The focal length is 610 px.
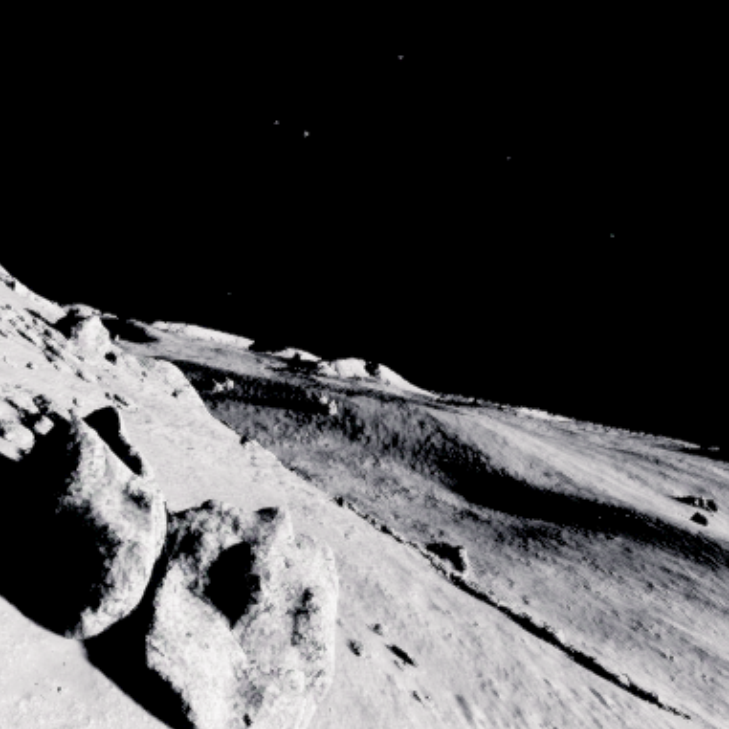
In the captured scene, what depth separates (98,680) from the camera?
8.14 m

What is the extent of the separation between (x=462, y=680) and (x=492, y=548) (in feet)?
166

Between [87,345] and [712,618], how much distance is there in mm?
56714

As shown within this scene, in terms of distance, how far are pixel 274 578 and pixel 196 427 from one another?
2374 cm

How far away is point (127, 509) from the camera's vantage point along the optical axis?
9.66 meters

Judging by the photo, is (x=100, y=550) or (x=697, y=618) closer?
(x=100, y=550)

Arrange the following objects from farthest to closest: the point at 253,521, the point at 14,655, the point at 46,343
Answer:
the point at 46,343, the point at 253,521, the point at 14,655

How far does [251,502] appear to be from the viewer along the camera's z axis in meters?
23.3

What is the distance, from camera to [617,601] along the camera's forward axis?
54.7m

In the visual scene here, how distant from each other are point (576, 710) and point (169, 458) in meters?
14.7

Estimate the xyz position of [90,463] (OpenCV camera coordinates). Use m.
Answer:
(-4.44, 1.60, 9.54)

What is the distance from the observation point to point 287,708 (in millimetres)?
9614

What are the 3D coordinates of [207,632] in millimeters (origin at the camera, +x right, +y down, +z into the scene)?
(-2484, 4060, 9633)

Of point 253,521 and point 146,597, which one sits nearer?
point 146,597

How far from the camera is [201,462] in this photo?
24835 mm

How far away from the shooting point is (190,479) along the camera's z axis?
21034 millimetres

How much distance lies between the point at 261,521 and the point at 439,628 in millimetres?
11208

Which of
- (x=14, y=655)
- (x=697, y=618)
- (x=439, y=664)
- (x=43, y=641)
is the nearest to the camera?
(x=14, y=655)

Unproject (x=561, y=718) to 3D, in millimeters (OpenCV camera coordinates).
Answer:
(5045, 9391, 18648)

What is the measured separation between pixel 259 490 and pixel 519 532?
59252mm

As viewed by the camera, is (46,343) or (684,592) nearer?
(46,343)

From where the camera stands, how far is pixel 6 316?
1012 inches

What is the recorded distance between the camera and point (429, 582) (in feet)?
85.0
